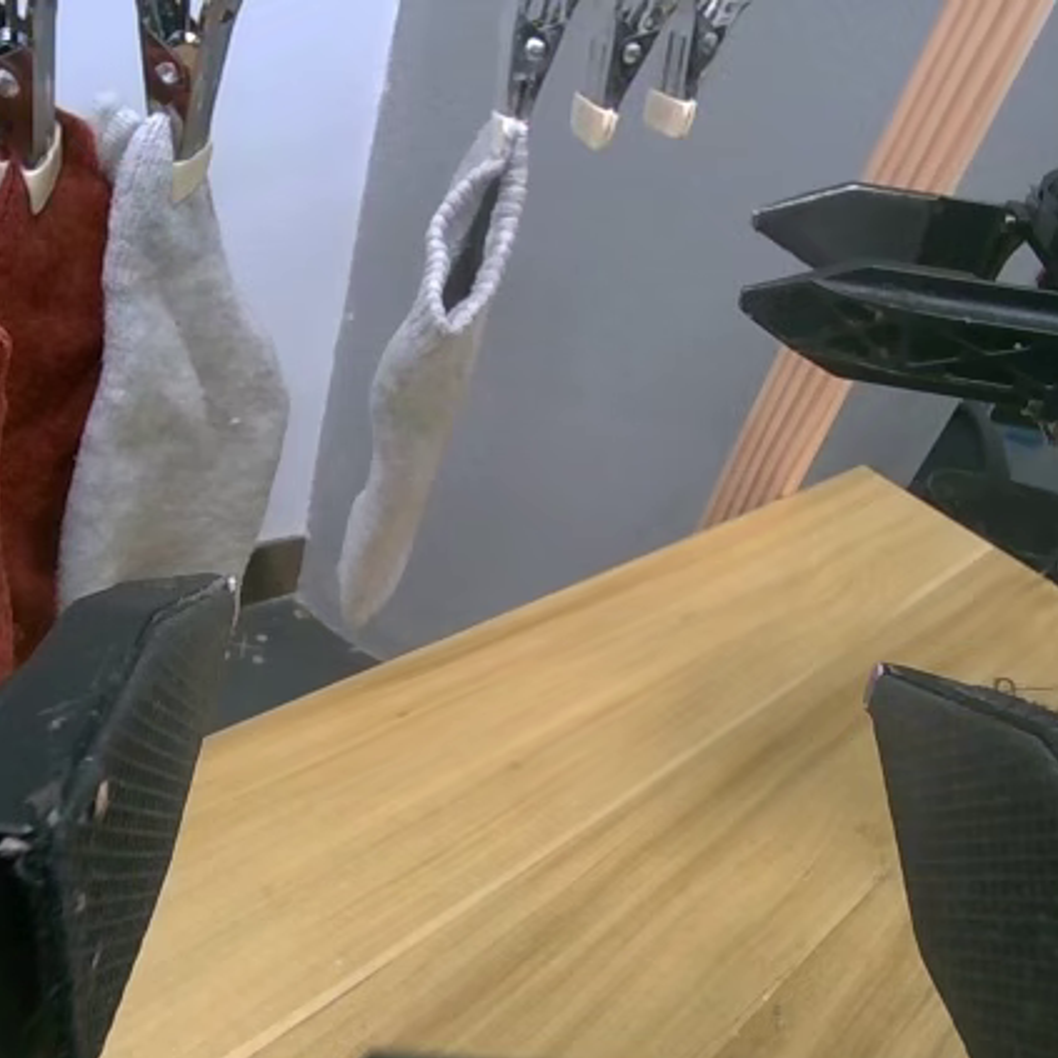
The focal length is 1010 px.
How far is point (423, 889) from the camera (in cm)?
31.0
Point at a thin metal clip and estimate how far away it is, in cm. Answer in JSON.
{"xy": [183, 48], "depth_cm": 21.6}
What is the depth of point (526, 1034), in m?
0.28
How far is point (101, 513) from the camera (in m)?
0.26
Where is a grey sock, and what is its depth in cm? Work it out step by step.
Pixel: (423, 376)
Edges: (382, 356), (465, 384)
Span in pixels = √((465 − 382)² + (384 − 356)²) = 88 px
Physical span ≈ 2.6 cm
Depth = focal length × physical span ÷ span in pixels = 1010 × 2.6 ÷ 88 = 29.8 cm
